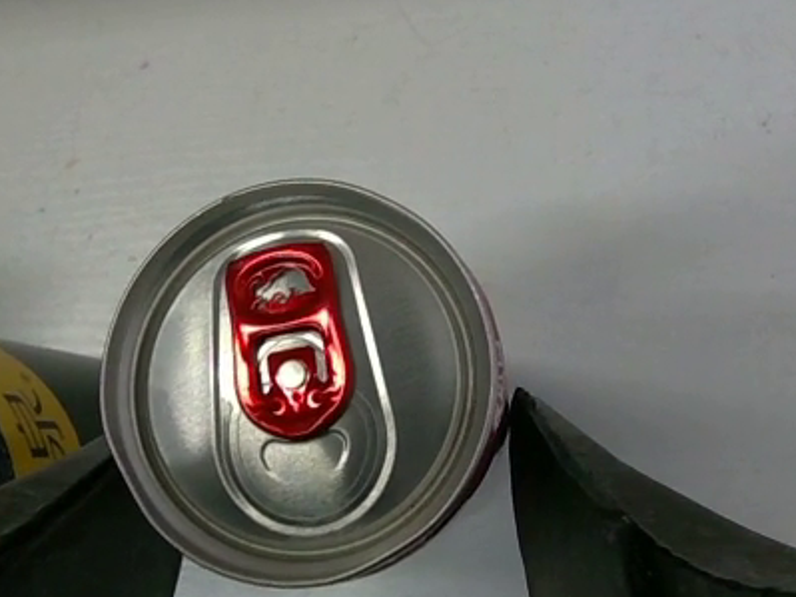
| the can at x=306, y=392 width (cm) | 5.0 |
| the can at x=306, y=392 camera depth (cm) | 9.6 |
